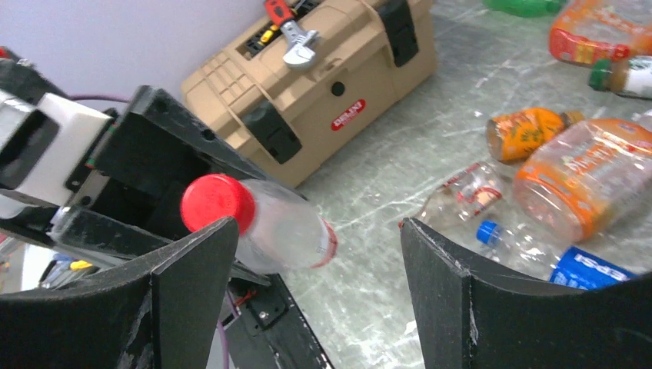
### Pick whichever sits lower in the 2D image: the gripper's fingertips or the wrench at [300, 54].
In the 2D image, the gripper's fingertips appear lower than the wrench at [300, 54].

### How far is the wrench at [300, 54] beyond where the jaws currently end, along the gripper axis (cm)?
35.4 cm along the approach axis.

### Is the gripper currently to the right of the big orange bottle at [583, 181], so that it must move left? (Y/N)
N

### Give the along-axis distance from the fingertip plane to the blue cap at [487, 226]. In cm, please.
About 15.0 cm along the axis.

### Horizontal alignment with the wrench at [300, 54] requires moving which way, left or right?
Going by the photo, left.

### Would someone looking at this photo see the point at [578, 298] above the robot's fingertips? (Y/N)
N.

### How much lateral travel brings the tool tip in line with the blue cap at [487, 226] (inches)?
My estimate is 8.0 in right.

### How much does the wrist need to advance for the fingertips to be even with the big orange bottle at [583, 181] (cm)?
About 16.3 cm, forward only.

